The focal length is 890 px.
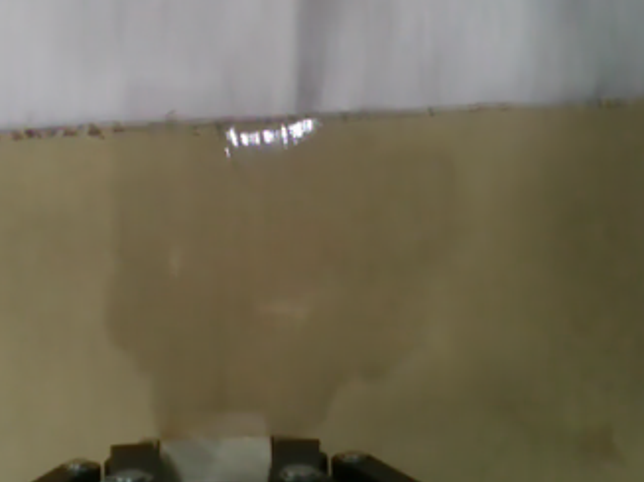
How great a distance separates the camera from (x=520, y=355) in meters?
0.282

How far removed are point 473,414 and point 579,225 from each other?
6.6cm

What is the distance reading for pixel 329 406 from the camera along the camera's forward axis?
0.279 meters

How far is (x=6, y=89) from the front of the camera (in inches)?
10.59

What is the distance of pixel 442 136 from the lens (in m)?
0.278

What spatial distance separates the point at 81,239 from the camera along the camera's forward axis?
27.1 centimetres

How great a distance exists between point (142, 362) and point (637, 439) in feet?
0.502

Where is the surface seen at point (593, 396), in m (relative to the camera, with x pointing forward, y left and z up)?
(0.285, -0.082, -0.047)

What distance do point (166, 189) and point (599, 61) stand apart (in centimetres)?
13.9

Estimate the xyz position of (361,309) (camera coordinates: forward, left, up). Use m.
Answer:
(0.278, -0.012, -0.021)

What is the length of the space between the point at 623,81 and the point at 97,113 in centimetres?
16.2

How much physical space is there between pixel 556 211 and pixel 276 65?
0.097m

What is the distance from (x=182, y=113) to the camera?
0.274 meters

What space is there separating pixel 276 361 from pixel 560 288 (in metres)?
0.089

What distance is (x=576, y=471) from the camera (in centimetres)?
28.6

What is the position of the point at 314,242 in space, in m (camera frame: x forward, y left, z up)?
(0.276, 0.002, -0.001)

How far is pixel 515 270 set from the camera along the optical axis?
281 mm

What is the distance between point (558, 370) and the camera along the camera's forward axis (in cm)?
28.3
